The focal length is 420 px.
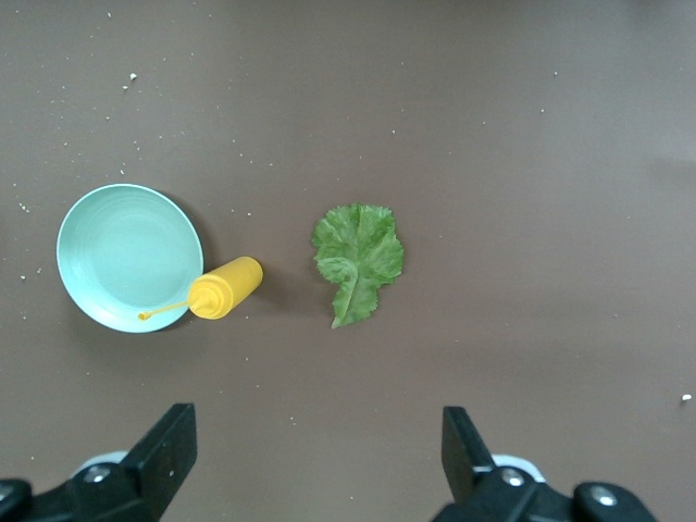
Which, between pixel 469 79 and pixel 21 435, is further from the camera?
pixel 21 435

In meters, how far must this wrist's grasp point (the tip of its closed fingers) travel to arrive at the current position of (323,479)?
0.522

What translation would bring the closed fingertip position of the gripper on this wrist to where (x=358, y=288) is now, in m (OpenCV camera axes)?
(0.021, -0.026, 0.394)

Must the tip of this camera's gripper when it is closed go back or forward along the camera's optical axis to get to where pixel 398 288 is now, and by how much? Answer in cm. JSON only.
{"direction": "forward", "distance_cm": 40.4}

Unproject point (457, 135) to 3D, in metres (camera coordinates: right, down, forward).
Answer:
(0.135, -0.162, 0.532)

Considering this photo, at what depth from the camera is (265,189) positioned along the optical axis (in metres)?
0.554

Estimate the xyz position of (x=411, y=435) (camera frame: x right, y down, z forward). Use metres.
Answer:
(0.087, 0.247, 0.599)

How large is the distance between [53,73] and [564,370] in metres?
0.786

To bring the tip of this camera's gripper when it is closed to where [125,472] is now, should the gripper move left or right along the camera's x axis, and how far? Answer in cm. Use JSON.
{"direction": "left", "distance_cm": 4.9}

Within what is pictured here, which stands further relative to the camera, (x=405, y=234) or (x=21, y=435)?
(x=21, y=435)

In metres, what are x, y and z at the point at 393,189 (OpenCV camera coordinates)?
(0.055, -0.095, 0.547)

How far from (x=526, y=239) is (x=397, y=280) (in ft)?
0.579

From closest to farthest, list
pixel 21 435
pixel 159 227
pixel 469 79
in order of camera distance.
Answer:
pixel 469 79, pixel 159 227, pixel 21 435

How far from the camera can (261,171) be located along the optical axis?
0.551 m

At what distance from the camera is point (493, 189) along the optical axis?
540 millimetres

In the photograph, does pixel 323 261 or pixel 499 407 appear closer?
pixel 323 261

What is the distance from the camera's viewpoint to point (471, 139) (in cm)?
53.2

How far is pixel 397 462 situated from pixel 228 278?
373 millimetres

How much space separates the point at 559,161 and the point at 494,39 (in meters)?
0.171

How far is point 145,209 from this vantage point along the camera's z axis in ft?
1.828

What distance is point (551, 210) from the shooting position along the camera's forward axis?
541 millimetres

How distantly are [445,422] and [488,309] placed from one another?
1.474 feet

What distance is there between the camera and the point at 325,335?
0.582 meters

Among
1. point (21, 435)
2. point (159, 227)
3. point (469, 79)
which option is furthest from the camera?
point (21, 435)

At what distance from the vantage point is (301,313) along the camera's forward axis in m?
0.579

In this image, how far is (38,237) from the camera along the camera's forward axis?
579mm

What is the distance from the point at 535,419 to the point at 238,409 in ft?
1.382
